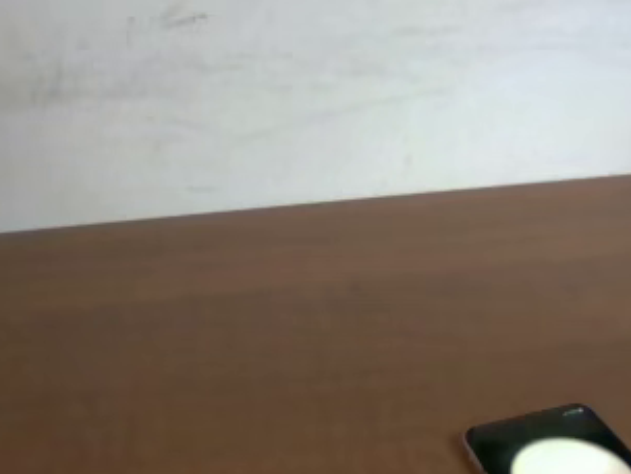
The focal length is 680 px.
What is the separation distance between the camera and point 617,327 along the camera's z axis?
1.407 feet

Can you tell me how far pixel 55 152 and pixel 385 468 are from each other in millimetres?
420

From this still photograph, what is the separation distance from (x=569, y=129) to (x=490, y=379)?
1.075ft

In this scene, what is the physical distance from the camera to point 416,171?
63.3 centimetres

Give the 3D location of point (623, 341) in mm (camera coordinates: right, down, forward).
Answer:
(189, 65, 415)

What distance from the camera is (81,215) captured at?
0.62m

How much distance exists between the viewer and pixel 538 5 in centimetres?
58.1

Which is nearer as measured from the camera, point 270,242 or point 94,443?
point 94,443

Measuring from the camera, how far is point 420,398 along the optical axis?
0.38 metres

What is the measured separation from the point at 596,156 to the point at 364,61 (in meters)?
0.24

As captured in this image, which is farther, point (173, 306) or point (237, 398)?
point (173, 306)

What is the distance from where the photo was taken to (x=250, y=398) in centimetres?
38.5

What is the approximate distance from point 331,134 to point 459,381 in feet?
0.95

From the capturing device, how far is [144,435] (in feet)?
1.18

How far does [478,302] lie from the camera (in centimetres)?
46.4

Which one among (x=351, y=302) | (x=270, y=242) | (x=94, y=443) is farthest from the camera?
(x=270, y=242)

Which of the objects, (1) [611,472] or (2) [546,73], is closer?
(1) [611,472]

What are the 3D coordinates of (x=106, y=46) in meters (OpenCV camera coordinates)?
(-0.172, -0.155, 0.562)

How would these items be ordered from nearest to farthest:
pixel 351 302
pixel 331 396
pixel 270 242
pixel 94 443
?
pixel 94 443 → pixel 331 396 → pixel 351 302 → pixel 270 242

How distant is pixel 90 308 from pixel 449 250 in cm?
27.8

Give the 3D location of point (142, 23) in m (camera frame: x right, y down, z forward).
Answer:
(-0.141, -0.172, 0.558)

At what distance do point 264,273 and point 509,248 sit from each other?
19.3cm

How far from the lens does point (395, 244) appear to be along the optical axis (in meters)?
0.55
